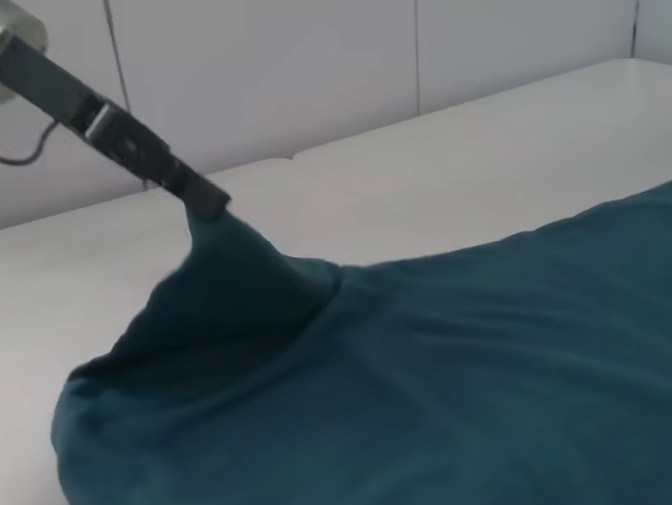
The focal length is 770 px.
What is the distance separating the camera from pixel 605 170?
783 millimetres

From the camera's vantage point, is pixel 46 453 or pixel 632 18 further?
pixel 632 18

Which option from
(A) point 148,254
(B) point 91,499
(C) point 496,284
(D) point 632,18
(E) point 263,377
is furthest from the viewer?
(D) point 632,18

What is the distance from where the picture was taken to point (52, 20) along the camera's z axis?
2.452 ft

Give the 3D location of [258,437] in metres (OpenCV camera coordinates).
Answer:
(-0.046, 0.108, 0.452)

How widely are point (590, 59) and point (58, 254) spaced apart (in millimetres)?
813

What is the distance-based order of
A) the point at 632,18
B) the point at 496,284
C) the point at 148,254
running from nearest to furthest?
the point at 496,284 < the point at 148,254 < the point at 632,18

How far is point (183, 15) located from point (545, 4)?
1.699 ft

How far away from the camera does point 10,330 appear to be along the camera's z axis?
0.60 metres

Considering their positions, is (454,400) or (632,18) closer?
(454,400)

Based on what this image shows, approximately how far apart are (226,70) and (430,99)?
11.82 inches

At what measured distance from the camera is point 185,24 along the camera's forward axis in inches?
32.13

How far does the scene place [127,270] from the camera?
67.8 centimetres

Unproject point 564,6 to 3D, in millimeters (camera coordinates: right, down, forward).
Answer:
(318, -342, 1073)

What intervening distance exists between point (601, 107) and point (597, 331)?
1.751 ft

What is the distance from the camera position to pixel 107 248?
28.62 inches

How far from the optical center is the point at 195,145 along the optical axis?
87.9cm

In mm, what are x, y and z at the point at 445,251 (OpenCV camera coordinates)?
(93, -1, 653)

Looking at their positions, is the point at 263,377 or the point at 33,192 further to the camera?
the point at 33,192

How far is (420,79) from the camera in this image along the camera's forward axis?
1004mm

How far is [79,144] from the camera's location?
814 mm

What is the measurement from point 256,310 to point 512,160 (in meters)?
0.41

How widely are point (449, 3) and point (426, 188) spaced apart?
0.32 m
